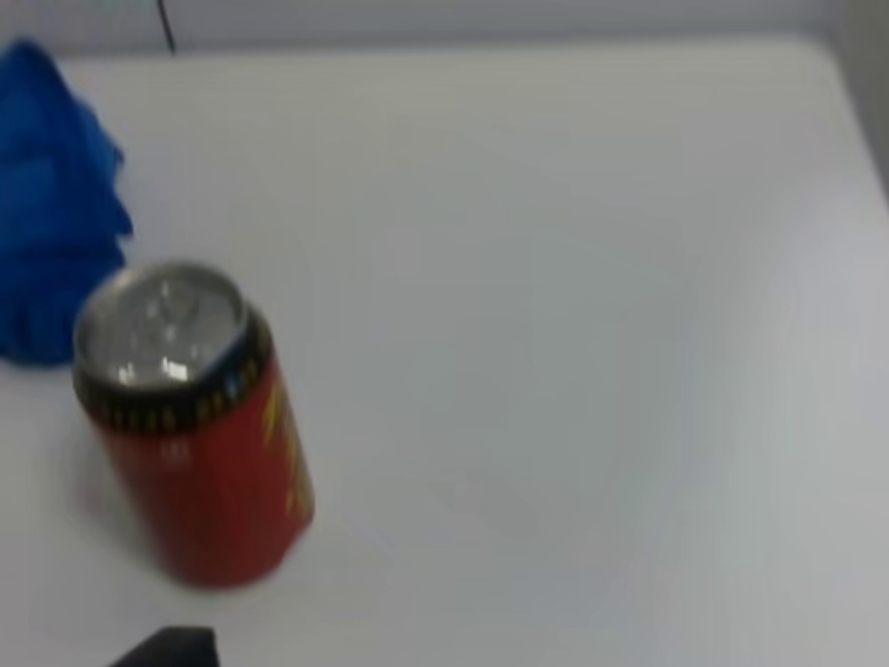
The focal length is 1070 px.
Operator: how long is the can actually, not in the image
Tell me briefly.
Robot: Maybe 4.7 inches.
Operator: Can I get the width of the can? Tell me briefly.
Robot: Around 2.3 inches across.
